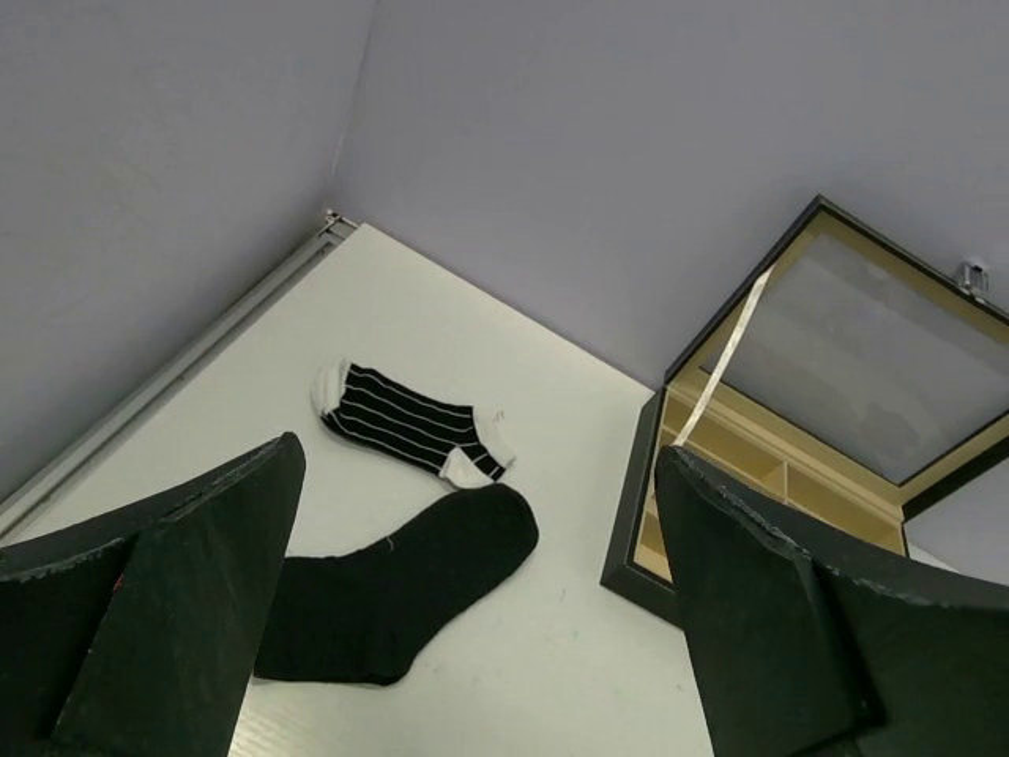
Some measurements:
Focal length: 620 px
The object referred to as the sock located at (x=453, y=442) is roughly 19.4 cm long.
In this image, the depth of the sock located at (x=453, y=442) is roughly 58.0 cm.
